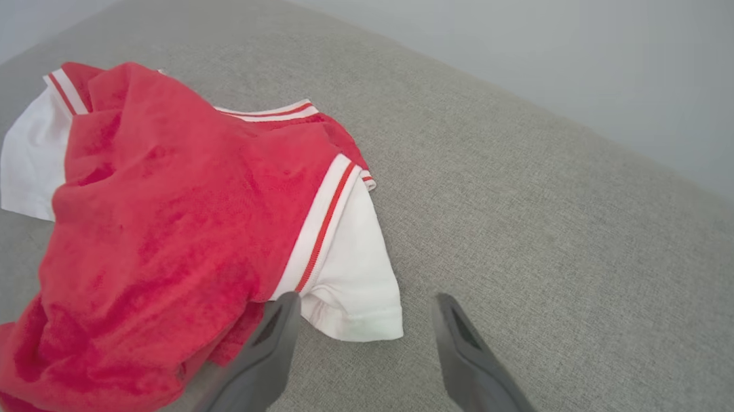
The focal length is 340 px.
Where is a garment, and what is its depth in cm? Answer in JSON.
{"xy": [203, 198], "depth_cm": 16.7}
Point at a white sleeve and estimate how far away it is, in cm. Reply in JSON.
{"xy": [34, 141], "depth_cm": 25.1}
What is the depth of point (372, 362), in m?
0.195
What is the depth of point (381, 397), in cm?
18.7
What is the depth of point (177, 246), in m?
0.157
